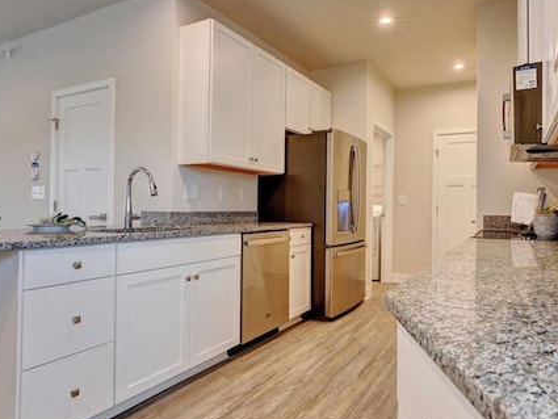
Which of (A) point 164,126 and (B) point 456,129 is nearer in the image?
(A) point 164,126

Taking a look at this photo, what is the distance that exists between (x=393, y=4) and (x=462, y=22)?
27.4 inches

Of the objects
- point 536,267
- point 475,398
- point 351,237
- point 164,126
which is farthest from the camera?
point 351,237

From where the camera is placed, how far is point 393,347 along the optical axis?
2.63 metres

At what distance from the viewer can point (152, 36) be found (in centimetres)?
289

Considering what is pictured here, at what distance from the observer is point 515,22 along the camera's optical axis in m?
2.58

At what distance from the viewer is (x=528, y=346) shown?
0.43 meters

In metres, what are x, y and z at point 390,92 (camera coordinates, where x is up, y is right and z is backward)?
(1.55, 1.48, -4.76)

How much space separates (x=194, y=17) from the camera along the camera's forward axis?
2.94 m

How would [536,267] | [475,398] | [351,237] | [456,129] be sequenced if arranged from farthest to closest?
[456,129]
[351,237]
[536,267]
[475,398]

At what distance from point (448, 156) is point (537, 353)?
15.1ft

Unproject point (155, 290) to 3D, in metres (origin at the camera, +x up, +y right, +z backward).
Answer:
(-0.42, -0.63, -2.06)

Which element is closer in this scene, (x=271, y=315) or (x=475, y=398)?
(x=475, y=398)

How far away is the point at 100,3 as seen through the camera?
10.2ft

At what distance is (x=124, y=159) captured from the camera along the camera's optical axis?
3.03 metres

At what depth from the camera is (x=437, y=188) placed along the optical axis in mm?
4582

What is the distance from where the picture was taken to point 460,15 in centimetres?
289

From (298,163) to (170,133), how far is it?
3.83 feet

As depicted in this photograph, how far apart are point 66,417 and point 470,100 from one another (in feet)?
15.8

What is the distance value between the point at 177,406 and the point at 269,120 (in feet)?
7.23

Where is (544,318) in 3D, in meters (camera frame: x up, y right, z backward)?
(-0.17, 0.41, -0.53)

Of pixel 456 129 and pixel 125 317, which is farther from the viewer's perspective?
pixel 456 129

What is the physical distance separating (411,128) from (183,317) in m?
3.87
